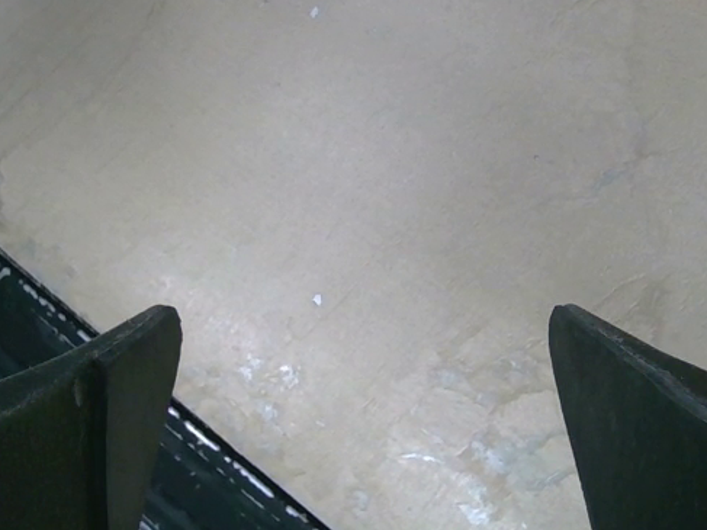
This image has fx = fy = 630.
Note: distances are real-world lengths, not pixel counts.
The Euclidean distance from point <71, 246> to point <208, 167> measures 0.10 m.
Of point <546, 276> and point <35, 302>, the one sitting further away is point <35, 302>.
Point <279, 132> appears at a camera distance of 0.36 m.
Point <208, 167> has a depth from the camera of 0.37 m.
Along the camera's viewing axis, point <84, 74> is 0.40 m out.
